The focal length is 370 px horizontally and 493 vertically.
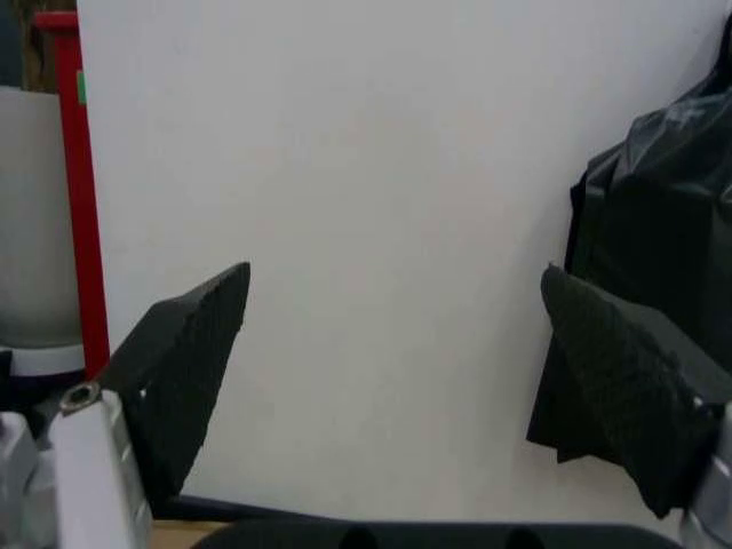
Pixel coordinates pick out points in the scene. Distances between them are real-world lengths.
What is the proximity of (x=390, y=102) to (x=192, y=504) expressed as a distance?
0.524 m

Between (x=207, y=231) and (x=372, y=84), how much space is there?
250 mm

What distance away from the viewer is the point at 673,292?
408 millimetres

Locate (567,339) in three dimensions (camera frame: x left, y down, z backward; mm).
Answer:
(-61, 14, -111)

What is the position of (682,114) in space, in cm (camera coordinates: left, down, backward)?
(-32.3, -12.3, -37.7)

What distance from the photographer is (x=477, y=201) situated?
45.1cm

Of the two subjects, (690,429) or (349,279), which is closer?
(690,429)

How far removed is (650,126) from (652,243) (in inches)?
3.64

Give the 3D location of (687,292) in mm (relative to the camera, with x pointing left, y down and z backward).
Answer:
(-354, 13, -405)

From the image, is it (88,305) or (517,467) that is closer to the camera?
(517,467)

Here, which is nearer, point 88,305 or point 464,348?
point 464,348

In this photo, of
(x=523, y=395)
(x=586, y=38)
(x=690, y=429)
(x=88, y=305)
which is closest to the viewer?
(x=690, y=429)

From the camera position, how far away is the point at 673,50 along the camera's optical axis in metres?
0.406

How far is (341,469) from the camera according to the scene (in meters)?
0.540

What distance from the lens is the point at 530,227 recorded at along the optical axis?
1.488 ft

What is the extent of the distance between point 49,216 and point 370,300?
637 millimetres

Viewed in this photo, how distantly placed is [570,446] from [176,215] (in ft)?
1.762

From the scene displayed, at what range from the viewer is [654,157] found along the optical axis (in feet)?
1.271

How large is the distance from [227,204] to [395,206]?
21.2 centimetres

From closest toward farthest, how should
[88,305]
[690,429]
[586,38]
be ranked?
[690,429], [586,38], [88,305]

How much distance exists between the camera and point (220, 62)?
43.6 centimetres

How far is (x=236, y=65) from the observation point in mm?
436

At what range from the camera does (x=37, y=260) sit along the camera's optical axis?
2.277 ft
